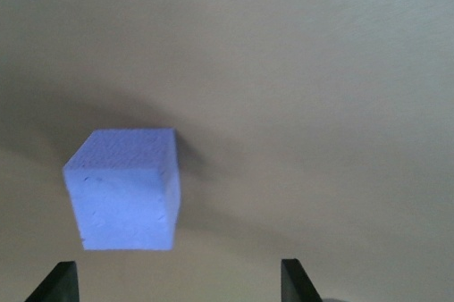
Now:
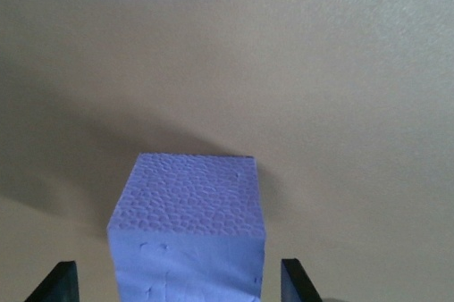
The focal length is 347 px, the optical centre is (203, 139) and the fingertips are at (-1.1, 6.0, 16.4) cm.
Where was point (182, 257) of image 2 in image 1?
[111, 186]
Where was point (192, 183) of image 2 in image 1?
[124, 144]
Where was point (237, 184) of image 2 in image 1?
[154, 142]
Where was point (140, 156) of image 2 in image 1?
[94, 131]
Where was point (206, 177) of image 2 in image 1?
[135, 140]
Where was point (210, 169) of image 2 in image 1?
[139, 136]
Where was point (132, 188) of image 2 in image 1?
[84, 148]
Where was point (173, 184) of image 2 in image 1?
[111, 145]
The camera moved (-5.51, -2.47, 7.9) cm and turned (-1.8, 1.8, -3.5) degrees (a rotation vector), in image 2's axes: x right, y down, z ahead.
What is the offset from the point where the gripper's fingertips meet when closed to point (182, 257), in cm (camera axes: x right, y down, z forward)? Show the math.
Same point in image 1: (111, 186)
Lens distortion: small
Corrected for the turn = (111, 186) rotated by (1.8, -1.8, 3.5) degrees = (97, 169)
Parallax in y = 169 − 257 = -88 px
Pixels from centre = 169 − 139 = 30 px
Depth = (focal length × move down − pixels from centre × move ahead) ÷ parallax = (347 × (-2.47) − 30 × 7.9) ÷ (-88) = (-857.09 − 237) ÷ (-88) = -1094.09 ÷ (-88) = 12.4 cm
Right of the camera = (x − centre x) × depth ÷ focal length = (182 − 203) × 12.4 ÷ 347 = -0.8 cm
Down from the camera = (y − centre y) × depth ÷ focal length = (257 − 139) × 12.4 ÷ 347 = 4.2 cm
From the fingertips = (right, down, depth) − fingertips = (-0.8, 4.2, 12.4) − (-1.1, 6.0, 16.4) = (0.3, -1.8, -4.0) cm
Between the fingers? no
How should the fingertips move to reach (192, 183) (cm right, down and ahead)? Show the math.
Same point in image 1: (124, 144)
Lens distortion: small
Corrected for the turn = (124, 144) rotated by (1.8, -1.8, 3.5) degrees = (113, 128)
Parallax in x = 113 − 192 = -79 px
Pixels from centre = 113 − 203 = -90 px
Depth = (focal length × move right − pixels from centre × move ahead) ÷ parallax = (347 × (-5.51) − (-90) × 7.9) ÷ (-79) = (-1911.97 − (-711)) ÷ (-79) = -1200.97 ÷ (-79) = 15.2 cm
Right of the camera = (x − centre x) × depth ÷ focal length = (192 − 203) × 15.2 ÷ 347 = -0.5 cm
Down from the camera = (y − centre y) × depth ÷ focal length = (183 − 139) × 15.2 ÷ 347 = 1.9 cm
From the fingertips = (right, down, depth) − fingertips = (-0.5, 1.9, 15.2) − (-1.1, 6.0, 16.4) = (0.6, -4.1, -1.2) cm
Between the fingers? no
